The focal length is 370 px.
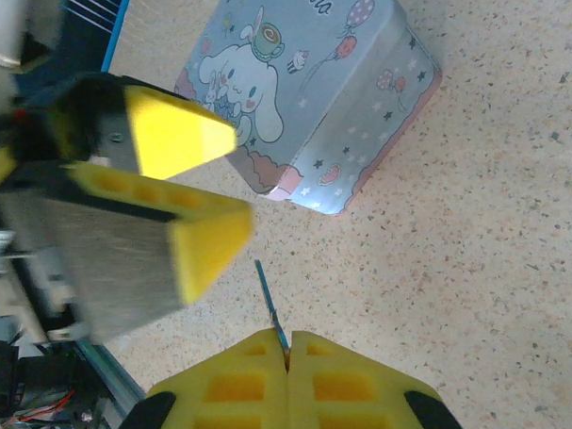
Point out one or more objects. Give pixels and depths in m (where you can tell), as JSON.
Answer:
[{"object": "speckled tabletop", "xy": [470, 229], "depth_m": 0.208}, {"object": "pale blue tin", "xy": [310, 88], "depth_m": 0.208}, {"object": "key", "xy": [271, 311]}]

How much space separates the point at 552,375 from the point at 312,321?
0.141 metres

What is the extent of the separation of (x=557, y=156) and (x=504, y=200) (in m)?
0.032

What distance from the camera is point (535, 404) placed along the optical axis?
0.173 m

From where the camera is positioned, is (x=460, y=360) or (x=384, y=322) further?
(x=384, y=322)

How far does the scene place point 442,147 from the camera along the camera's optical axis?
0.749ft

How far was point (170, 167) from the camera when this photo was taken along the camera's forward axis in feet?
0.703

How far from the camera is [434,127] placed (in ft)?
0.769

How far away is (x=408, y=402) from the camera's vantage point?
6.0 cm

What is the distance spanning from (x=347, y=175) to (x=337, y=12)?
0.096 metres

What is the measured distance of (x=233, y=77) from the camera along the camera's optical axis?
26.2 cm

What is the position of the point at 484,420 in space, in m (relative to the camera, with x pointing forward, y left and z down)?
(0.184, -0.100, 0.103)

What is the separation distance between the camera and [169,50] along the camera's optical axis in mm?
524

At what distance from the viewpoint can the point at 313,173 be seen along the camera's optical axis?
220 millimetres

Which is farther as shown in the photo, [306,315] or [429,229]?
[306,315]

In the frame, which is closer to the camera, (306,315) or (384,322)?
(384,322)

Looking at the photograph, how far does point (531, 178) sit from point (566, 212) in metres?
0.024

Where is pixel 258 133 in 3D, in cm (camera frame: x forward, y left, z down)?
(23.1, 1.7, -5.1)
